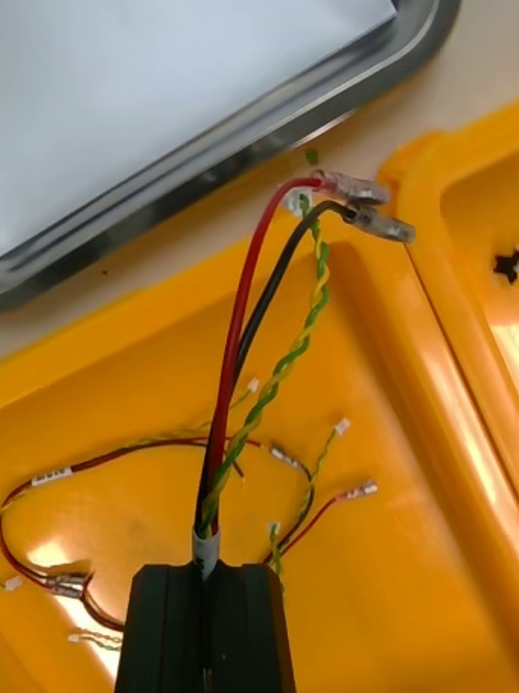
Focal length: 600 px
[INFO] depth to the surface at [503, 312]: 0.297 m.
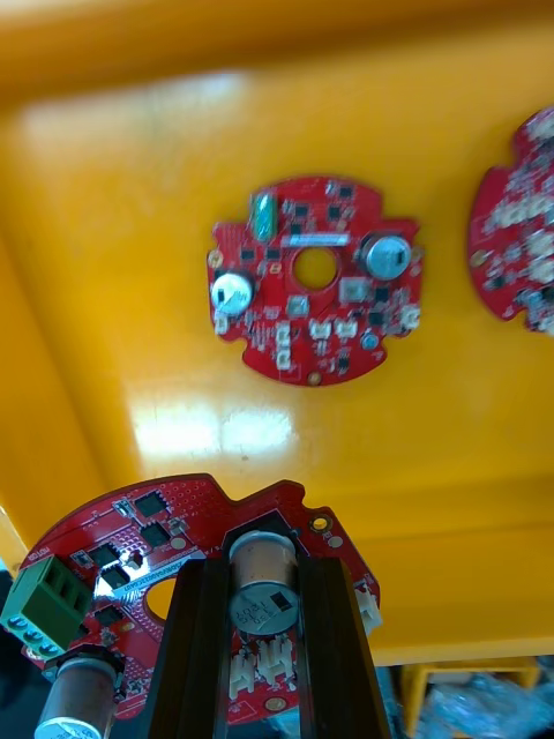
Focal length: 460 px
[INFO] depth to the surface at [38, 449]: 0.215 m.
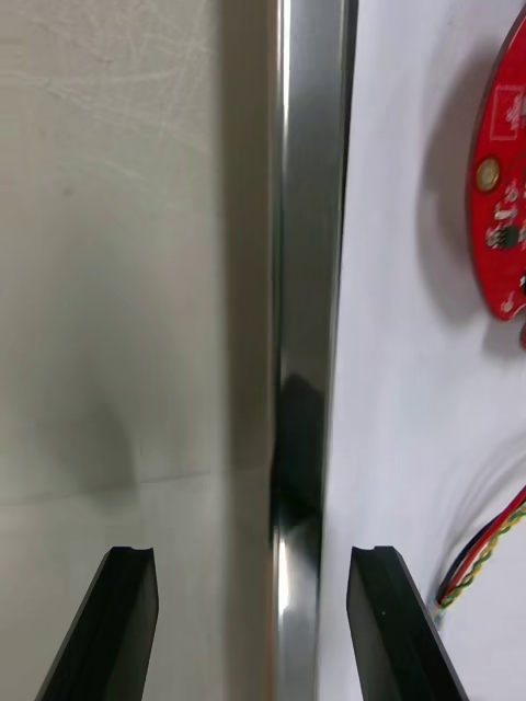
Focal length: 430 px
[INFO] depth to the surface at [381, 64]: 0.092 m.
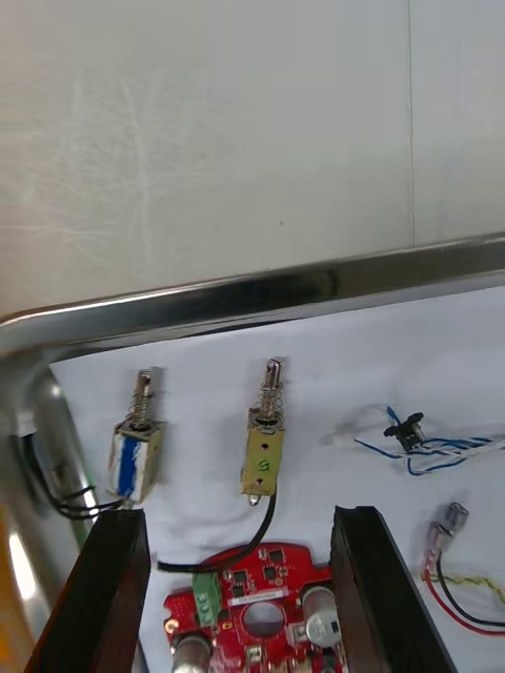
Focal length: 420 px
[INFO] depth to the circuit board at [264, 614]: 0.188 m.
